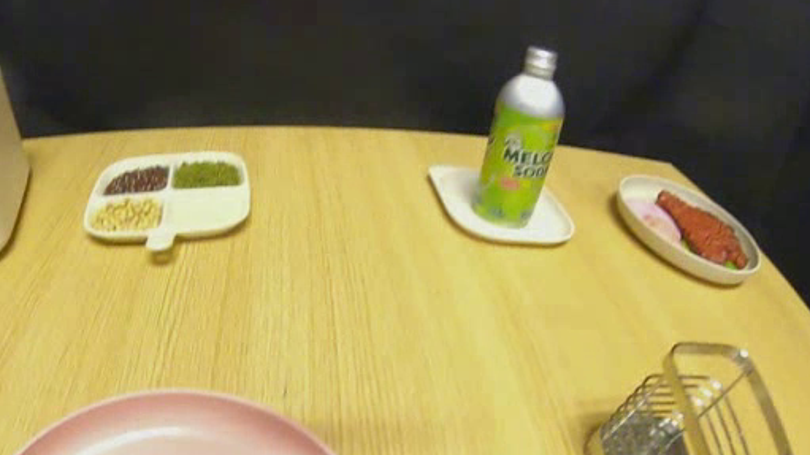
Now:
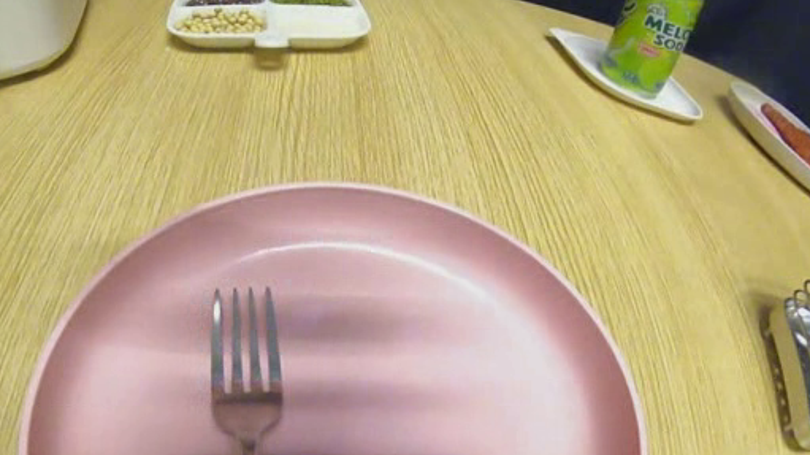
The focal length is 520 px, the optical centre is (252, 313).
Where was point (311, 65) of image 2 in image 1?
[196, 255]
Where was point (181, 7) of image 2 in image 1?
[99, 195]
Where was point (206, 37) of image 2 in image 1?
[113, 234]
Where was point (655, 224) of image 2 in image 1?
[481, 371]
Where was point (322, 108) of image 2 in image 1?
[195, 301]
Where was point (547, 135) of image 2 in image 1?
[389, 300]
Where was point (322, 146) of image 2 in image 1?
[188, 339]
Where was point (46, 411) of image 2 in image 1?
out of view
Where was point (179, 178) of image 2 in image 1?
[82, 371]
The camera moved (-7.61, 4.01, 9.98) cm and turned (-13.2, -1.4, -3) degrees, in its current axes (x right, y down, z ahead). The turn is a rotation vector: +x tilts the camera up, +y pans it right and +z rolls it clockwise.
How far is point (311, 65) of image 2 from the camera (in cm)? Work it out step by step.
Match in image 1: (196, 255)
Lens distortion: too large to triangulate
Depth by eye ≈ 33.1 cm
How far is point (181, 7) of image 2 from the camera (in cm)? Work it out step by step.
Match in image 1: (99, 195)
Lens distortion: too large to triangulate
Depth by eye ≈ 37.5 cm
